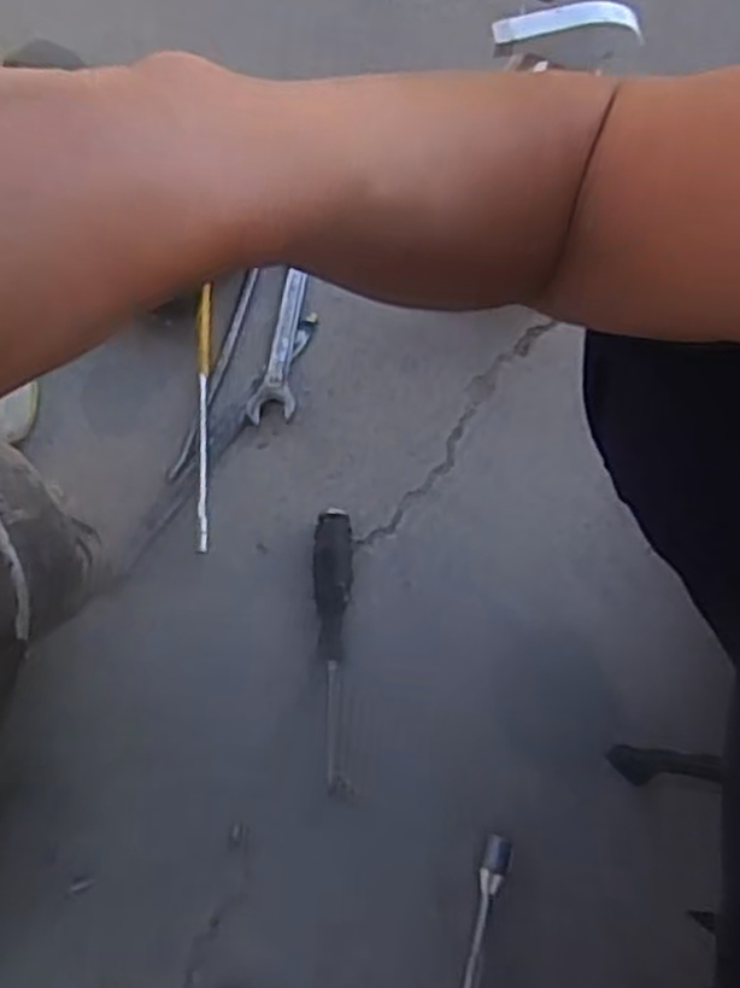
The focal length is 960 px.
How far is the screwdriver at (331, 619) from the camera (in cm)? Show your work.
Opposite edges: (333, 508), (333, 793)
True span across the line of sight ≈ 21.9 cm
Apparent span = 793 - 508 = 285 px
Depth = focal length × true span / apparent span = 960 × 21.9 / 285 = 73.8 cm
